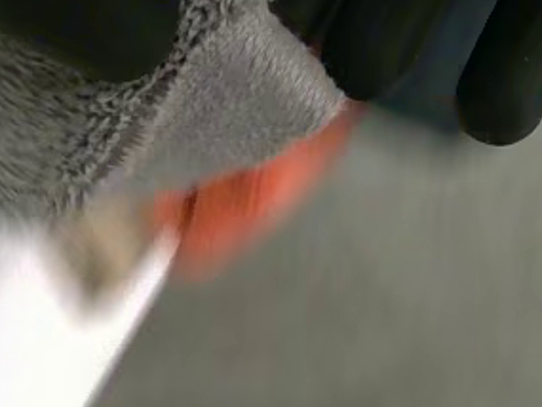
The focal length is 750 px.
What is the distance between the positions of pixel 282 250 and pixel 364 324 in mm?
130

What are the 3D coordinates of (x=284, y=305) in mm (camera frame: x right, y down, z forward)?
(16, 117, 900)

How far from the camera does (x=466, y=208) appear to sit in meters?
0.75

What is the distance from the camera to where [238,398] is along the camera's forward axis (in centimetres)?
102.0

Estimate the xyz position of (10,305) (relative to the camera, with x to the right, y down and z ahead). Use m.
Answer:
(-0.090, 0.035, 0.265)

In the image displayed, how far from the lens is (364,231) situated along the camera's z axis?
0.81 m

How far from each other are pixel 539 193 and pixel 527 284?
0.366ft

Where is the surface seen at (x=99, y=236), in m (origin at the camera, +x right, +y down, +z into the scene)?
(-0.059, 0.011, 0.263)

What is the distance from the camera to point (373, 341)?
2.921 feet

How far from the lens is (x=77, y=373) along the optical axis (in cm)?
29.1

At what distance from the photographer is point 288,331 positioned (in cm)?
92.3

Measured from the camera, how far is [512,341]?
830mm

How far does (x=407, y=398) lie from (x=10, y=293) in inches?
29.02

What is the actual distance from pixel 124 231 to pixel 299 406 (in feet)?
2.52

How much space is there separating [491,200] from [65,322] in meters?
0.54

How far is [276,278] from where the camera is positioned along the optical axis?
880mm

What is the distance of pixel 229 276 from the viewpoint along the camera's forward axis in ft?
2.95
